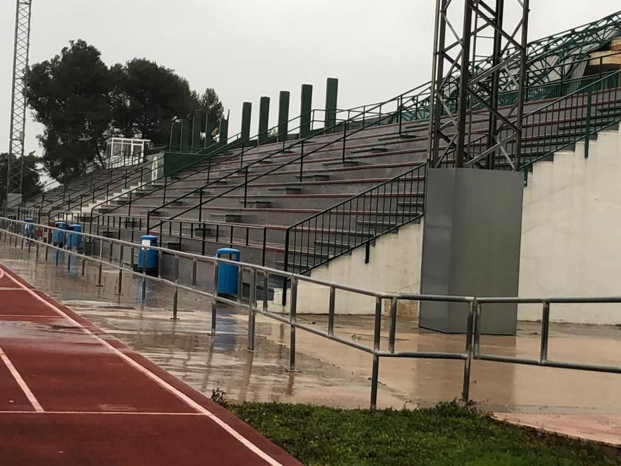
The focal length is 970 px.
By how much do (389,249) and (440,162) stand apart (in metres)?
2.66

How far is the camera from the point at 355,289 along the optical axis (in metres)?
9.34

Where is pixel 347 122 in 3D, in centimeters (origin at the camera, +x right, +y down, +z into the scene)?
(112, -340, 2969)

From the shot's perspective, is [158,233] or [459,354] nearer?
[459,354]

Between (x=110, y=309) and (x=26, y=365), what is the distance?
6.31 metres

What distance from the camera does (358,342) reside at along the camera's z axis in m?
10.0

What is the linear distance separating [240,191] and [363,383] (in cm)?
2097

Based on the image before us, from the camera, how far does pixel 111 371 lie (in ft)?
33.3

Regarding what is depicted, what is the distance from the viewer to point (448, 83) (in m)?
18.0

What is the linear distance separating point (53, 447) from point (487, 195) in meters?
10.2

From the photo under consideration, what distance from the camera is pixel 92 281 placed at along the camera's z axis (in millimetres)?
22344

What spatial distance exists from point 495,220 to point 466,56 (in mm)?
2711

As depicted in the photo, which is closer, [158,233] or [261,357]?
[261,357]

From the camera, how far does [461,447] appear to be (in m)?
7.33

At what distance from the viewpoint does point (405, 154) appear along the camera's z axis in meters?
24.7

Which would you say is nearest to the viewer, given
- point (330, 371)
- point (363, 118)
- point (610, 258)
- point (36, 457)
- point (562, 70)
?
point (36, 457)

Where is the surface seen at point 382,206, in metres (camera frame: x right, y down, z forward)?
(1.54, -0.56, 20.67)

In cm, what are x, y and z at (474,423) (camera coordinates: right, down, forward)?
(142, 164, 834)

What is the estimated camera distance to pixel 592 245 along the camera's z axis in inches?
735

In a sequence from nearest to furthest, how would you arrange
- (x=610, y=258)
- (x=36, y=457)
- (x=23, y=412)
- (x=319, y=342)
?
1. (x=36, y=457)
2. (x=23, y=412)
3. (x=319, y=342)
4. (x=610, y=258)

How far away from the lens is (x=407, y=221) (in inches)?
737

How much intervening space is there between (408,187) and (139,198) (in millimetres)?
23457

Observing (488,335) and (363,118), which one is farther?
(363,118)
